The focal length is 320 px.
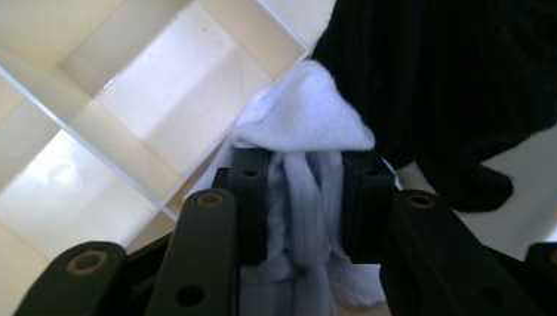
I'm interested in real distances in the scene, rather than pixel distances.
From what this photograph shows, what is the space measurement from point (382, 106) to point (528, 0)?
0.039m

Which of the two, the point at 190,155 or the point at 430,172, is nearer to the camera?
the point at 430,172

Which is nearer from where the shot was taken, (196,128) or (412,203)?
(412,203)

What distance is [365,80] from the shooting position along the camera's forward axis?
0.083 meters

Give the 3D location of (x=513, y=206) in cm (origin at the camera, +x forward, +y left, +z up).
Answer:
(16.1, -11.8, -2.4)

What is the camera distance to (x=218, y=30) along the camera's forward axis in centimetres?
12.7

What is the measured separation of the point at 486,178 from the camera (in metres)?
0.082

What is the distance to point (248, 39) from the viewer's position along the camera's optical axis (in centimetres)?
12.7

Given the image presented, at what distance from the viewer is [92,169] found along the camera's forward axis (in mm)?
123

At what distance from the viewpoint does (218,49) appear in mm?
128

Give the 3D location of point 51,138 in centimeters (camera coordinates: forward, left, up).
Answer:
(12.0, 8.6, 0.7)

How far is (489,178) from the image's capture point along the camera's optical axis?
3.22 inches

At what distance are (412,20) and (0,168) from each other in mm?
145

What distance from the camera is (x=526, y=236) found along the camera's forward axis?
0.538 feet

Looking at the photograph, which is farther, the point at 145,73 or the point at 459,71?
the point at 145,73

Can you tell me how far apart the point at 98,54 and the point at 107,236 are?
7.0 centimetres

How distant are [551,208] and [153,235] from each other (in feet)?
0.638

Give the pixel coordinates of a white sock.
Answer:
(298, 159)
